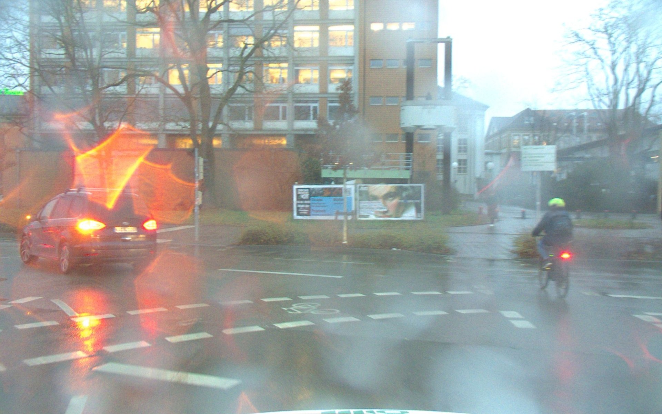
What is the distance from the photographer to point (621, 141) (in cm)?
4660

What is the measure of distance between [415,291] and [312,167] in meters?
34.3

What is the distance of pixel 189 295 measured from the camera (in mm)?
9404

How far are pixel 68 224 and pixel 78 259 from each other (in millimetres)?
693

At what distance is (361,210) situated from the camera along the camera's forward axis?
2873 centimetres

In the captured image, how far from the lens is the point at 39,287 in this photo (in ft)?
34.3

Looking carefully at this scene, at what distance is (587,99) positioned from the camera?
4829 cm

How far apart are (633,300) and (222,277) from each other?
7.75 meters

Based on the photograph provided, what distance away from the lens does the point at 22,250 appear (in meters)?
12.2

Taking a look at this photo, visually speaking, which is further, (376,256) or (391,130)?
(391,130)

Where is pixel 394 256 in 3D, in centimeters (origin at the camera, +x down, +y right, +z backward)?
(166, 194, -1844)

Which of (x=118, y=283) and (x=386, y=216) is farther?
(x=386, y=216)

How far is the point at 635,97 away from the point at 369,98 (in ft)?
79.9

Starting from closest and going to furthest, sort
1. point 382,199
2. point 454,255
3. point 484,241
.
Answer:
point 454,255, point 484,241, point 382,199

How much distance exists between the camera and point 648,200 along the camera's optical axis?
4538cm

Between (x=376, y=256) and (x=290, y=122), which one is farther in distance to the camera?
(x=290, y=122)

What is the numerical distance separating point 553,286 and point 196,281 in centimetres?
687

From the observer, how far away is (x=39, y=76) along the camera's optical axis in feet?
109

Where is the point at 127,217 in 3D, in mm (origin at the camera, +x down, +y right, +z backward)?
(281, -4413, -11750)

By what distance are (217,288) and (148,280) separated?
2230 millimetres

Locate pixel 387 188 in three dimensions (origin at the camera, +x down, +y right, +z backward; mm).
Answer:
(-761, 2610, -28759)

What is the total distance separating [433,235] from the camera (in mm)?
18449

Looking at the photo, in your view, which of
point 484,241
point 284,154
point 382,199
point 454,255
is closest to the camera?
point 454,255
